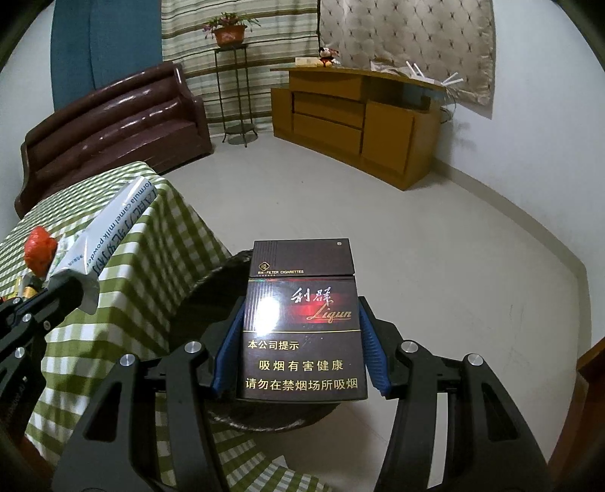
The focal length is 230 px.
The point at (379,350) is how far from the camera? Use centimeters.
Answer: It's roughly 7.6 cm from the lens.
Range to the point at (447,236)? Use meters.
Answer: The point at (447,236) sits about 1.038 m away.
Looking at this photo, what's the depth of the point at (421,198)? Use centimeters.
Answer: That's 126.9 cm.
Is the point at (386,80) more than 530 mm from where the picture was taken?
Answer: Yep.
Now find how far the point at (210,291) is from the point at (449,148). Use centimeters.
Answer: That's roughly 173.4 cm.
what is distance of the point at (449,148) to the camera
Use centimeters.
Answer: Estimated at 132.7 cm.
